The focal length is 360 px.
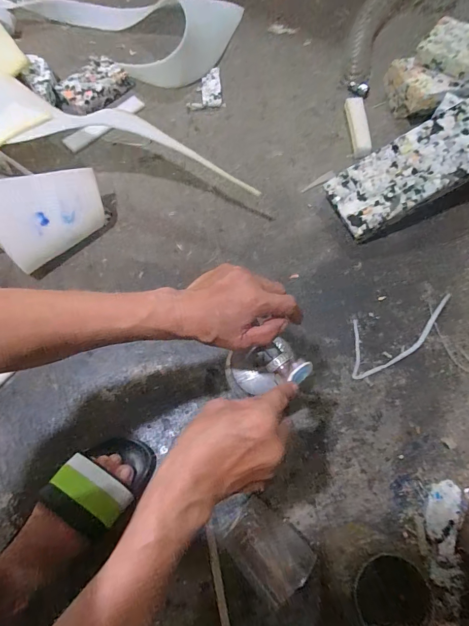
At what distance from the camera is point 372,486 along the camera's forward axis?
0.51 meters

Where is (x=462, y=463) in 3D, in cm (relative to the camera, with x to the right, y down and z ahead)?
(33.3, 22.0, 52.2)

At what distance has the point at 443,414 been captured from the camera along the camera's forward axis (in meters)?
0.55

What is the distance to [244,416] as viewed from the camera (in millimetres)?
297

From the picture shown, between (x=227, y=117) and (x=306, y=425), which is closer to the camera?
(x=306, y=425)

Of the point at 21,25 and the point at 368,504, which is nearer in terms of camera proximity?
the point at 368,504

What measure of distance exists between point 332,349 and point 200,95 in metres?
0.64

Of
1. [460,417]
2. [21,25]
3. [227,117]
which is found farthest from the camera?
[21,25]

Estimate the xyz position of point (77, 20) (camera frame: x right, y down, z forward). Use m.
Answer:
(-0.402, -0.748, 0.914)

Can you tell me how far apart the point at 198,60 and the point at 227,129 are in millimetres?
342

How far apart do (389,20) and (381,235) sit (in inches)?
25.46

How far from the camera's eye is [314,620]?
453mm

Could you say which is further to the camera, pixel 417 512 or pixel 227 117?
pixel 227 117

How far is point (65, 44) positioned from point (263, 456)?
1.16 meters

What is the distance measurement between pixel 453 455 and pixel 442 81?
28.49 inches

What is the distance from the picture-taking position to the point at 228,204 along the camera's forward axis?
70.5 cm

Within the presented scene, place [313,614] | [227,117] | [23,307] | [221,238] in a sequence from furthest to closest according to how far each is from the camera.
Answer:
[227,117] > [221,238] > [313,614] > [23,307]

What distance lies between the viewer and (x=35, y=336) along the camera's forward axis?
0.30 m

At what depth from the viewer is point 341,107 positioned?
2.602 feet

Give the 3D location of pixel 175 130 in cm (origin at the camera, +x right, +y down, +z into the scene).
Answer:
(-12.9, -39.9, 78.3)

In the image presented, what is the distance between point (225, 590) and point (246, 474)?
29.2 centimetres

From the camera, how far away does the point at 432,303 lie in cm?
61.5

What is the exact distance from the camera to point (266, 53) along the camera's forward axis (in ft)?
2.84
